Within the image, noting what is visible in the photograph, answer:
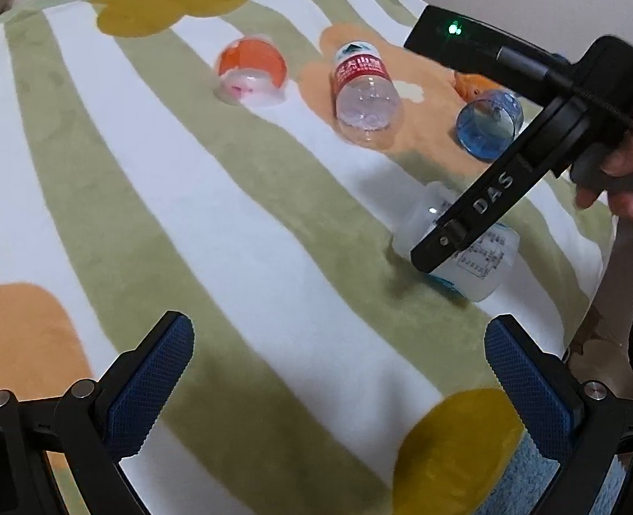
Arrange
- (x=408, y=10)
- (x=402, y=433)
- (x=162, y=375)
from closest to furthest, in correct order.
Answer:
(x=162, y=375)
(x=402, y=433)
(x=408, y=10)

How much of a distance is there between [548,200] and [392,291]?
257 mm

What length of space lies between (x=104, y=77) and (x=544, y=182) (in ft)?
1.825

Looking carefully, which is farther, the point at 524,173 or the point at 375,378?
the point at 375,378

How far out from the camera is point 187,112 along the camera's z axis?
0.310 meters

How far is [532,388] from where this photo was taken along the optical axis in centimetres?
7.6

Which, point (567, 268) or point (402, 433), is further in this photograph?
point (567, 268)

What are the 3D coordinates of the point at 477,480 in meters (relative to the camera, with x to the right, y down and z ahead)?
(0.107, 0.157, 0.187)

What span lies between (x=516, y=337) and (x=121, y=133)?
1.131ft

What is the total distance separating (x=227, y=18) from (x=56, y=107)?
0.874 ft

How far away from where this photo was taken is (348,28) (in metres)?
0.443

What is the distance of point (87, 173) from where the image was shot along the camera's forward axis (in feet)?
0.835

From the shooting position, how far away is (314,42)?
0.410 meters

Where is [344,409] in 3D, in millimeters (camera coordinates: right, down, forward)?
(16, 93, 200)

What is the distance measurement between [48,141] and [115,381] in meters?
0.331

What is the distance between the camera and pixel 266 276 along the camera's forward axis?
0.236 m

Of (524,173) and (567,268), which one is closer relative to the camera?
(524,173)

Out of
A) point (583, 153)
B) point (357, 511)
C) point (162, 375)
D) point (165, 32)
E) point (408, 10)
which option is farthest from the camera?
point (408, 10)

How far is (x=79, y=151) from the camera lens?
26.5cm

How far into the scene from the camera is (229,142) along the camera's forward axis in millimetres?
299

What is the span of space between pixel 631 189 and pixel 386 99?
0.807ft

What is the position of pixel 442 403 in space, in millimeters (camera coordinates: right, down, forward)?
(83, 101, 211)

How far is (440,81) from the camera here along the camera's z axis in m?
0.419
